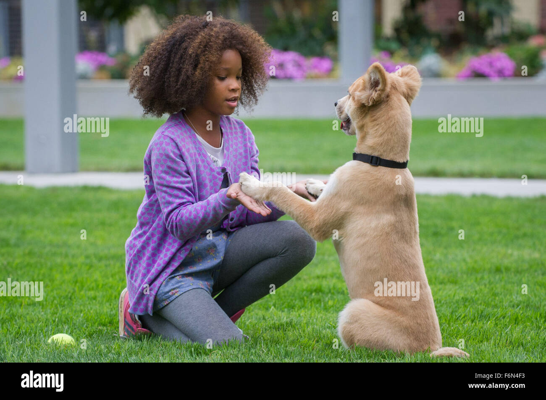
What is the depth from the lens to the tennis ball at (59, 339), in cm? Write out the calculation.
Edge pixels: (48, 340), (75, 342)
Physical size parallel to the image plane: about 15.4 cm
Size in pixels = sqrt((75 - 48)^2 + (342 - 340)^2) = 27 px
Focal length: about 700 px
Depth = focal length * physical size / size in pixels = 700 * 15.4 / 27 = 399.3 cm
